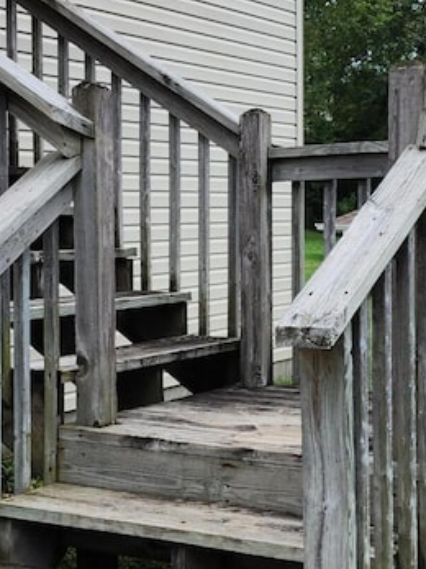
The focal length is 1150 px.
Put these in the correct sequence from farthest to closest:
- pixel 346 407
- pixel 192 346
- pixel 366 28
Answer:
pixel 366 28, pixel 192 346, pixel 346 407

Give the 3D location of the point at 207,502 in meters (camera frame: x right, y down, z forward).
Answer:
(-0.02, 0.64, 3.39)

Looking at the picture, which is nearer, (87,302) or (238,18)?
(87,302)

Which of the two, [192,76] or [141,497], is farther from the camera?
[192,76]

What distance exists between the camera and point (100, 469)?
3.62m

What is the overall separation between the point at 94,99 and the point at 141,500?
124cm

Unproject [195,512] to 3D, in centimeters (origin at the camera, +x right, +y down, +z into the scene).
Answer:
(-5, 65, 329)

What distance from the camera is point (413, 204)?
2.89 meters

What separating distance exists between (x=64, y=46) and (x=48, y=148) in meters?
0.73

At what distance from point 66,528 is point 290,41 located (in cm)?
606

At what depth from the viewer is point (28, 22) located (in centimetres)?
612

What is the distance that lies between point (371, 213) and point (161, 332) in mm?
2000

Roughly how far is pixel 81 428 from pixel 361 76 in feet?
97.7

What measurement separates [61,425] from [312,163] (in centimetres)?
146

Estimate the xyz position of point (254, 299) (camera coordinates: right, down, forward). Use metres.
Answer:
(0.17, 0.06, 4.60)

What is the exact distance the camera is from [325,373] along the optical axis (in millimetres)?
2634

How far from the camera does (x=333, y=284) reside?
8.68 ft

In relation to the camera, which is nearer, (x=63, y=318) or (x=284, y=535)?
(x=284, y=535)

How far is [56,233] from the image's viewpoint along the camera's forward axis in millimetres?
3635

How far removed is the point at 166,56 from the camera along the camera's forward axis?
733 centimetres

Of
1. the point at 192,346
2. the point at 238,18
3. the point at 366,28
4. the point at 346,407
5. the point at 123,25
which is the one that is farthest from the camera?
the point at 366,28

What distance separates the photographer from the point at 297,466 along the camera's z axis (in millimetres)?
3255

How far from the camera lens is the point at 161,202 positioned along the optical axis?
713cm
